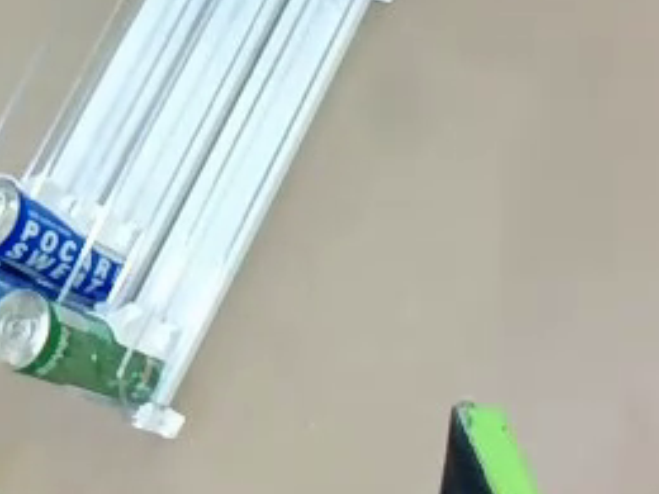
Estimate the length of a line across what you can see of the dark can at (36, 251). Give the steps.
True size ≈ 4.6 cm
Edges: (22, 272), (60, 218)
Size in the image = √((60 - 22)² + (272 - 218)²) = 66 px
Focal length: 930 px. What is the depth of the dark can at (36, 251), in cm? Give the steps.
Depth = focal length × true size / size in the image = 930 × 4.6 / 66 = 64.8 cm
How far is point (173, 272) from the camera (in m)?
0.684
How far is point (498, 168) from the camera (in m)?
0.591
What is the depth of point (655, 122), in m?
0.546
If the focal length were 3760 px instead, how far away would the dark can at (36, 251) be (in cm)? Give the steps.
Depth = focal length × true size / size in the image = 3760 × 4.6 / 66 = 262.1 cm
